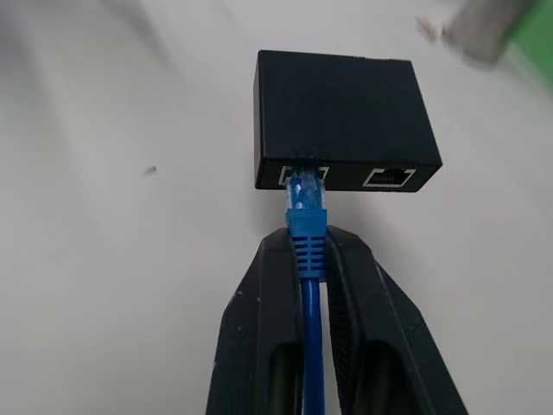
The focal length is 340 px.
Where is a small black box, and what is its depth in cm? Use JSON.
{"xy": [341, 118], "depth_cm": 10.5}
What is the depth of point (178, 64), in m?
0.208
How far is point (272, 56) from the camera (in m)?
0.112
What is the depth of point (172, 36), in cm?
21.9
